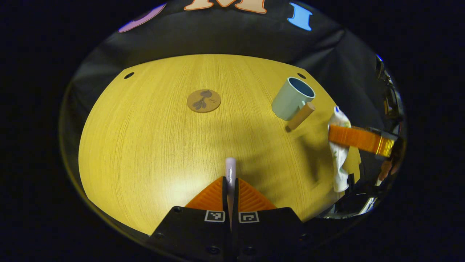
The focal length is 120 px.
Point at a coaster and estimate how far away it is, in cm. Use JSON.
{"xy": [203, 100], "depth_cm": 24.9}
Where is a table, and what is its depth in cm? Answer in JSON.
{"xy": [145, 145], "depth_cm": 17.7}
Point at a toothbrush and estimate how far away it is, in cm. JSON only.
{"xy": [230, 170], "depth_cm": 13.9}
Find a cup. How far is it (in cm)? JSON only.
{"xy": [292, 98], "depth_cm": 20.7}
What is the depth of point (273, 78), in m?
0.387
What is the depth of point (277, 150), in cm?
21.7
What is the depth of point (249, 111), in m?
0.256
